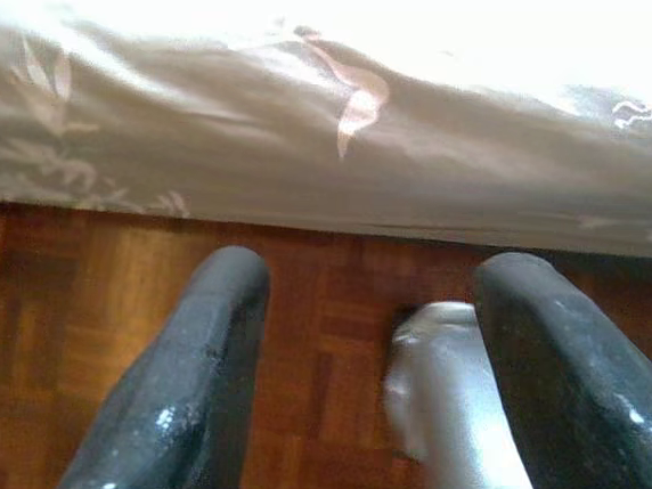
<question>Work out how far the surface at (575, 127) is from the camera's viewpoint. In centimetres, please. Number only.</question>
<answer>23.7</answer>
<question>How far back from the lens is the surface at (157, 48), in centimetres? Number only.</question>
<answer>26.2</answer>
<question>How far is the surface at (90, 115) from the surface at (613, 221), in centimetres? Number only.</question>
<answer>33.4</answer>
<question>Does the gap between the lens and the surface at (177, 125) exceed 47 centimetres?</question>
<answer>no</answer>
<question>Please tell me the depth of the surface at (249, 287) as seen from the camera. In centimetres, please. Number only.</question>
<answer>8.5</answer>
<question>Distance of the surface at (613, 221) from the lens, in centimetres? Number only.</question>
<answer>27.8</answer>
